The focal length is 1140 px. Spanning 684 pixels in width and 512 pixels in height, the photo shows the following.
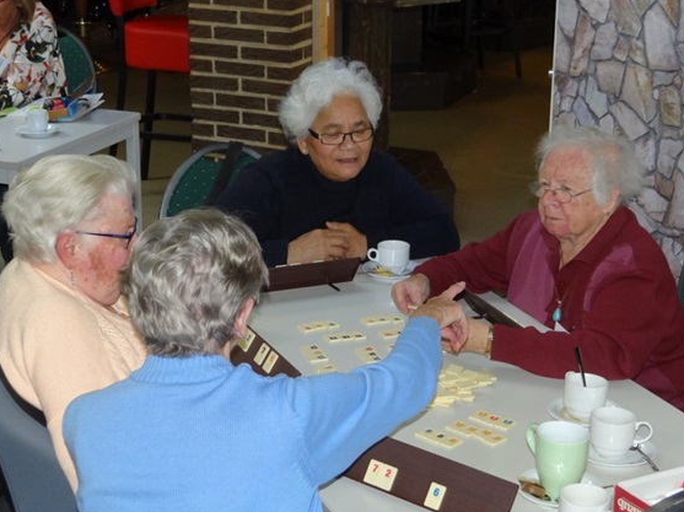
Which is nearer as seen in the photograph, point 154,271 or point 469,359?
point 154,271

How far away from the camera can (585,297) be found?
2.58 meters

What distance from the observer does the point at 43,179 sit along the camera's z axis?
2.39 m

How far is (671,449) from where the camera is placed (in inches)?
83.4

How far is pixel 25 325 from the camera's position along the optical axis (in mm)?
2206

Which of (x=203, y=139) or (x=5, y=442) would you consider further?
(x=203, y=139)

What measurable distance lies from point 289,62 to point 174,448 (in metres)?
3.80

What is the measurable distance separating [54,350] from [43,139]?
2.13 meters

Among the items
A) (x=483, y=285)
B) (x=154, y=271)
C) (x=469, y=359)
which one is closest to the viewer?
(x=154, y=271)

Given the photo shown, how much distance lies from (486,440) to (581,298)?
607 mm

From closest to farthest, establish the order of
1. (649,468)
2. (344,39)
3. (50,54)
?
(649,468) < (50,54) < (344,39)

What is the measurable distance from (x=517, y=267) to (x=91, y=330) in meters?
1.16

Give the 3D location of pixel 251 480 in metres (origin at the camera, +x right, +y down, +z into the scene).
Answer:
(-0.13, 0.32, 1.63)

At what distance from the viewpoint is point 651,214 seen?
3.91 m

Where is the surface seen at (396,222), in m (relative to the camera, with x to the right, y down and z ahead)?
(0.16, -0.10, 3.40)

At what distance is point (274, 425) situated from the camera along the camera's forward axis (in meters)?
1.66

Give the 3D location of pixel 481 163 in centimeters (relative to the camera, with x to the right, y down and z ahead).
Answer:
(82, -54, 671)

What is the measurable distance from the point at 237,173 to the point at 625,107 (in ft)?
4.59

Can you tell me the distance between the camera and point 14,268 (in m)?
2.37

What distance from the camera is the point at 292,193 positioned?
3285mm

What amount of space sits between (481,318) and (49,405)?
1.06m

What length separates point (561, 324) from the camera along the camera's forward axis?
268 cm
